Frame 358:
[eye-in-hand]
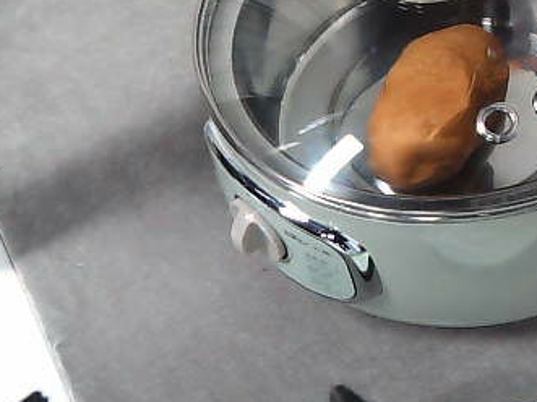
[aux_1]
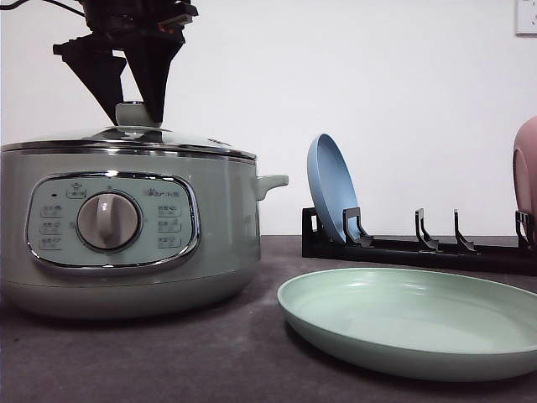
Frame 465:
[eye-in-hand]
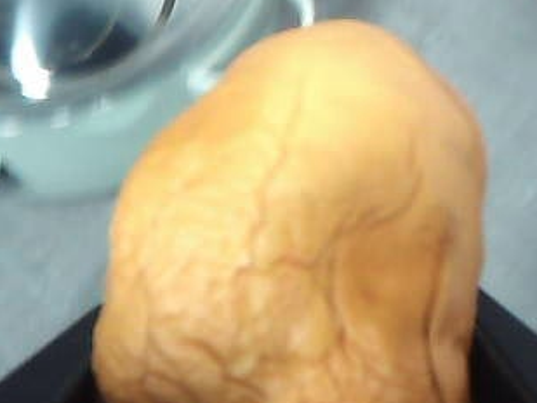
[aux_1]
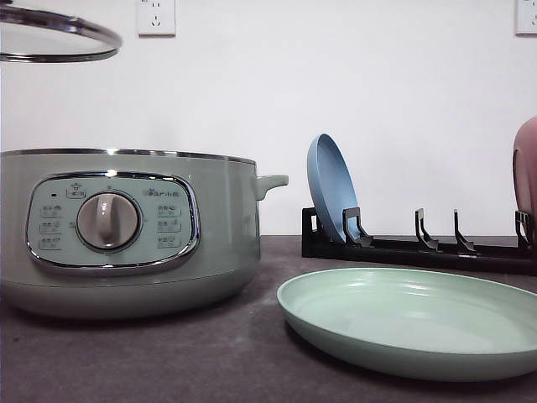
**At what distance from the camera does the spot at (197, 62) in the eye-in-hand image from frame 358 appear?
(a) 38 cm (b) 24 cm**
(a) 38 cm

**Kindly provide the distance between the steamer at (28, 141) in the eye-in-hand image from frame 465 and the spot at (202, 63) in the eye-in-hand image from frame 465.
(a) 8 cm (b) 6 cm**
(a) 8 cm

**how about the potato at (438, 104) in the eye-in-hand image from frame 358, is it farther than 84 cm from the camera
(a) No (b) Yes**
(a) No

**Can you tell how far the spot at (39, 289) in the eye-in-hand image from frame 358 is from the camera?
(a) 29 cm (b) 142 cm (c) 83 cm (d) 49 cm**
(d) 49 cm

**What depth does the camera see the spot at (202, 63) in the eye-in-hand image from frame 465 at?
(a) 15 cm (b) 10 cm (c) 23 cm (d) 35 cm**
(d) 35 cm

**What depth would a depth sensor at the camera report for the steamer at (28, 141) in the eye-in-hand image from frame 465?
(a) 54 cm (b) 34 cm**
(b) 34 cm

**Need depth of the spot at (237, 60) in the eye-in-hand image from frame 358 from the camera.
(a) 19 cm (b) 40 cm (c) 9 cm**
(b) 40 cm

